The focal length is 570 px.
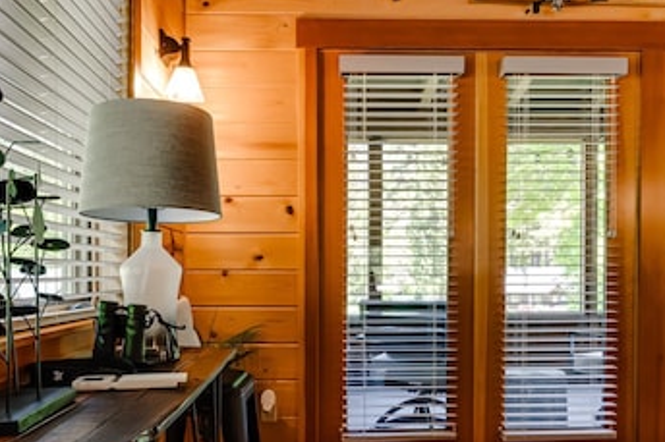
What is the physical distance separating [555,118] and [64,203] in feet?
7.18

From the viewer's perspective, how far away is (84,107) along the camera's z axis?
1.85 metres

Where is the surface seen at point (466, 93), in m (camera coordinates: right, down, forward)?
(0.63, -0.59, 2.79)

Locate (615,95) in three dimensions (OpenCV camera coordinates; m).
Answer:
(1.34, -0.58, 2.81)

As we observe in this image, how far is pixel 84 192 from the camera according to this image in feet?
4.77

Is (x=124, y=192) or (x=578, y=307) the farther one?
(x=578, y=307)

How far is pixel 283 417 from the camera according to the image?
2.60m

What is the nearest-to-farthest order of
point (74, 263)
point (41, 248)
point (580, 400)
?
1. point (41, 248)
2. point (74, 263)
3. point (580, 400)

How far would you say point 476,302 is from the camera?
105 inches

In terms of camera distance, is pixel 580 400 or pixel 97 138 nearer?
pixel 97 138

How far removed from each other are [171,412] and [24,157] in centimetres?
84

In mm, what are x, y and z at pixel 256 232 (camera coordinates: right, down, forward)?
(-365, 65, 2690)

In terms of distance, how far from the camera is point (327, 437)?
2595mm

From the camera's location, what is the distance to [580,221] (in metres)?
2.71

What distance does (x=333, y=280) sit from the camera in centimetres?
267

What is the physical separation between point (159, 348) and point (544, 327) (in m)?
1.87

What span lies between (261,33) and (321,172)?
715 mm

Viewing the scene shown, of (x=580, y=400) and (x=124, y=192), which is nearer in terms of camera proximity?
(x=124, y=192)

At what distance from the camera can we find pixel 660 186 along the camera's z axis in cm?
276

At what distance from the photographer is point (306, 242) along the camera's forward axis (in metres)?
2.66

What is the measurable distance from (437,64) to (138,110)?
66.4 inches

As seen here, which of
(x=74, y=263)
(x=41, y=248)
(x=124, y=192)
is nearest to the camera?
(x=41, y=248)

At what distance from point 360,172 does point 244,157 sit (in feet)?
1.81
